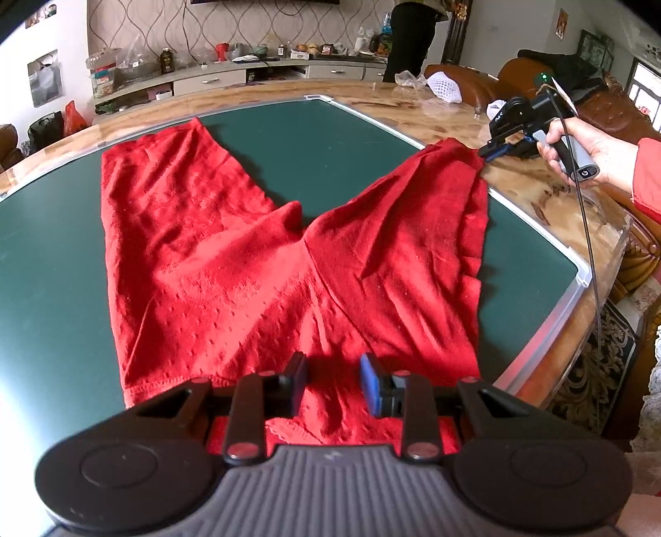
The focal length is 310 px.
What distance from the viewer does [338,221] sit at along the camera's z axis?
24.2 centimetres

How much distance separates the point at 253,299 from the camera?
19.4cm

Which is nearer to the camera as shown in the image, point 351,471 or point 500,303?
point 351,471

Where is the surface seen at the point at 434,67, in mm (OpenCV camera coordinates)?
(589, -1290, 1419)

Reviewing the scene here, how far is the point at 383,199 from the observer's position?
281mm

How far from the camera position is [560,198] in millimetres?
434

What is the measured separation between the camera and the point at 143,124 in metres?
0.46

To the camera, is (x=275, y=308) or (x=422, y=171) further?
(x=422, y=171)

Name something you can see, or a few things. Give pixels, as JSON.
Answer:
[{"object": "green mat", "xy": [45, 264]}]

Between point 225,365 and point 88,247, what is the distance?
19.9cm

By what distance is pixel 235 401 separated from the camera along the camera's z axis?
80mm

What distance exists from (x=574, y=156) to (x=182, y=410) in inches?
15.46

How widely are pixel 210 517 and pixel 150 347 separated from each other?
0.505 feet

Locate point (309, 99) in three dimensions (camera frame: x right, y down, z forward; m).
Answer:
(-0.050, -0.374, 0.537)

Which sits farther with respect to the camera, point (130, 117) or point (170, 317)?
point (130, 117)

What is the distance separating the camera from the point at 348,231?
238 millimetres

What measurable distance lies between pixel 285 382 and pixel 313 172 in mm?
272

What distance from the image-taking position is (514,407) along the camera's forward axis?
0.07 metres
